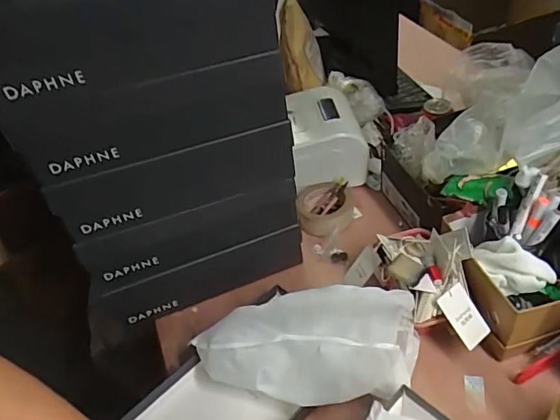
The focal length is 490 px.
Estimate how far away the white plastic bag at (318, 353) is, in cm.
61.1
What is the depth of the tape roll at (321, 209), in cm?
86.7
